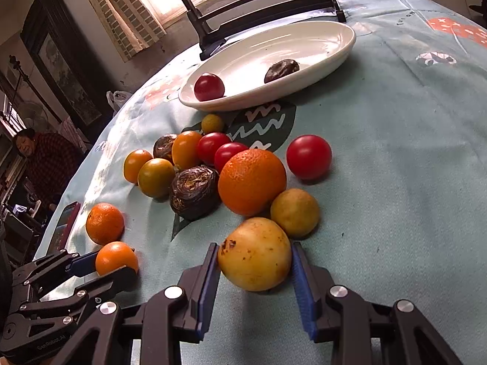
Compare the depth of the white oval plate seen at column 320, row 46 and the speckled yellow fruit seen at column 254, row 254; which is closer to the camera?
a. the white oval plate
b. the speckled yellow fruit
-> b. the speckled yellow fruit
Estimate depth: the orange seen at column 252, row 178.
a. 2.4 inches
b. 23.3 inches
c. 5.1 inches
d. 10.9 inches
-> c. 5.1 inches
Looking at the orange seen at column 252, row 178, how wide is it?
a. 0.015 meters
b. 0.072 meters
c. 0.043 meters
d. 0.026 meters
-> c. 0.043 meters
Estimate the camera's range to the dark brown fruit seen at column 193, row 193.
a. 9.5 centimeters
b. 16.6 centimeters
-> b. 16.6 centimeters
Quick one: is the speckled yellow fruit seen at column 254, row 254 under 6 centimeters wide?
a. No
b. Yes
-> b. Yes
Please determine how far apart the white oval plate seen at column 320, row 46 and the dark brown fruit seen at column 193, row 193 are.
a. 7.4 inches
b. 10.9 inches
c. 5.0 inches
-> b. 10.9 inches
